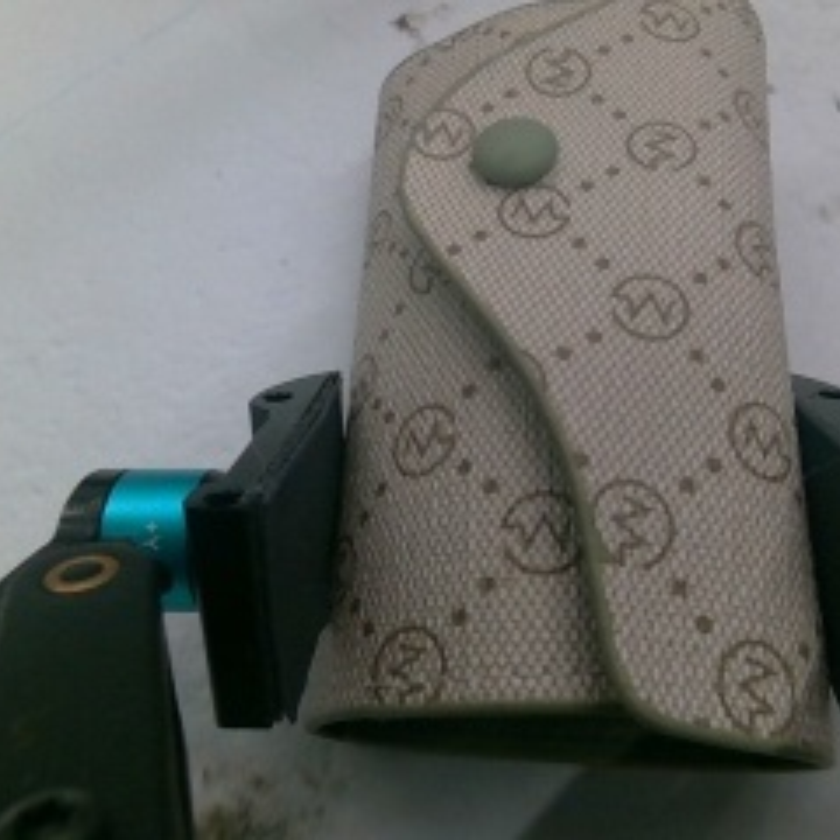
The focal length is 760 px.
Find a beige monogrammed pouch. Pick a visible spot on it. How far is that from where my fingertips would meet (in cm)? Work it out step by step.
Where the fingertips would meet: at (544, 470), depth ≈ 11.4 cm
Beige monogrammed pouch: at (575, 621), depth ≈ 7.3 cm
Ahead = object depth - fingertip depth = 7.3 - 11.4 = -4.1 cm
Right of the fingertips ≈ 0.0 cm
Down from the fingertips ≈ 1.2 cm
Total distance = sqrt(ahead^2 + right^2 + down^2) = sqrt((-4.1)^2 + 0.0^2 + 1.2^2) = 4.3 cm
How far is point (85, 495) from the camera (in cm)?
7.8
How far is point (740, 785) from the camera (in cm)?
8.7
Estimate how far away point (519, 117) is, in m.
0.096
